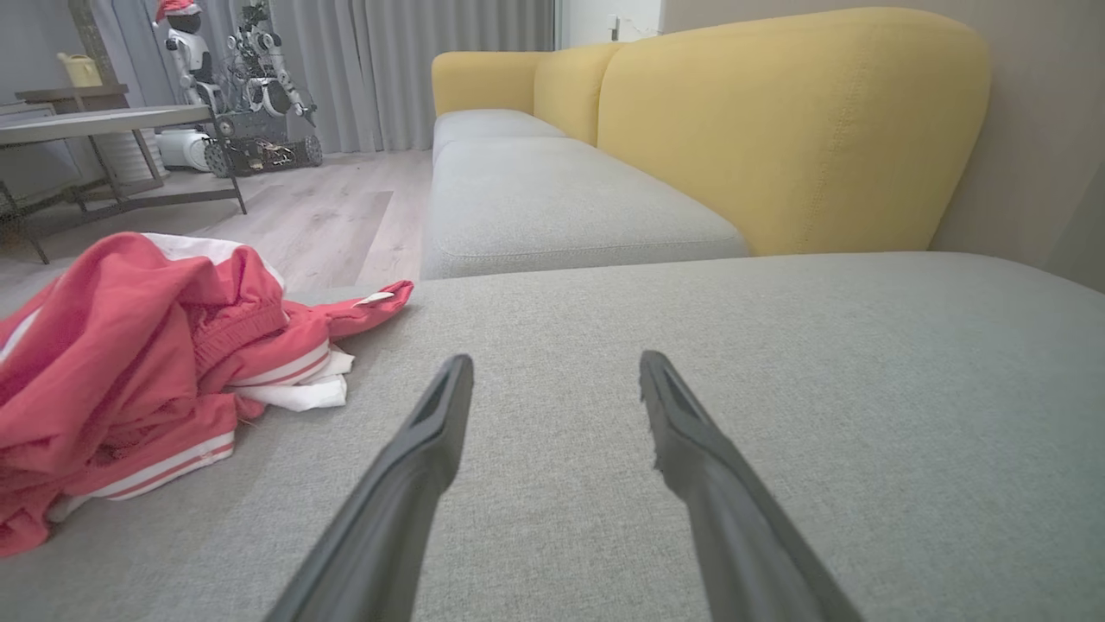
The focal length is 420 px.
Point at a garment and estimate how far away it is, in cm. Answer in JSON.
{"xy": [148, 363], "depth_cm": 21.3}
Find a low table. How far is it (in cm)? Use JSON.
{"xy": [104, 122], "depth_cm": 137.6}
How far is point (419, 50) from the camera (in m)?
3.186
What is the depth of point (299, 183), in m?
2.466
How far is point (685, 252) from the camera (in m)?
0.698
